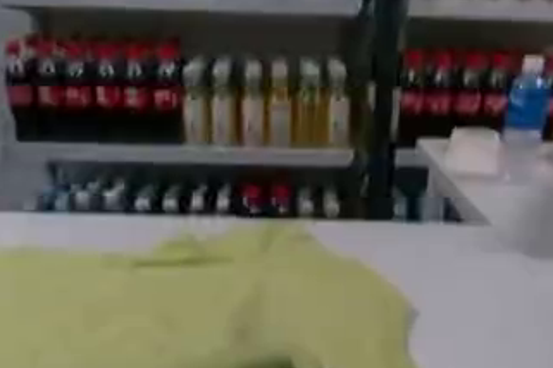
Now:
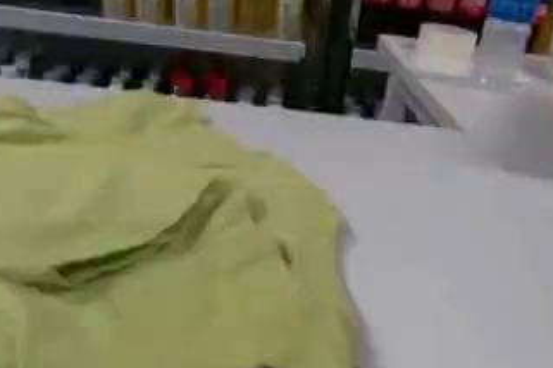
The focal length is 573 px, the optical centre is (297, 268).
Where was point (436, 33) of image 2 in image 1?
[465, 136]
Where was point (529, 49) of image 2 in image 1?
[549, 137]
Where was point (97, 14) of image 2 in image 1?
[181, 144]
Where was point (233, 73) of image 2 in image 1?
[292, 180]
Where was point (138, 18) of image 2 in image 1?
[214, 143]
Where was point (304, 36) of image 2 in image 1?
[351, 144]
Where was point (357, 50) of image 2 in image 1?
[399, 151]
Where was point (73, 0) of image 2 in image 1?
[160, 135]
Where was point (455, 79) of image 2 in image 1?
[485, 178]
